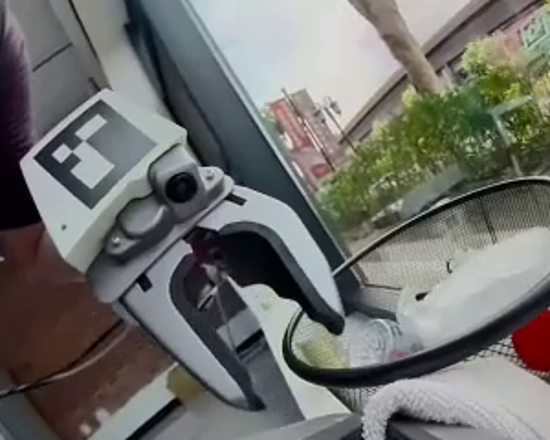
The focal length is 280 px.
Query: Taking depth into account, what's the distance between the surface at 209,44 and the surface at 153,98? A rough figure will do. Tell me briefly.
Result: The distance separating the surface at 209,44 and the surface at 153,98 is roughly 1022 mm.
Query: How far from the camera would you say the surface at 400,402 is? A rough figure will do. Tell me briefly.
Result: The camera is separated from the surface at 400,402 by 74 mm.
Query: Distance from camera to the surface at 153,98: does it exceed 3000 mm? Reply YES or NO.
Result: NO
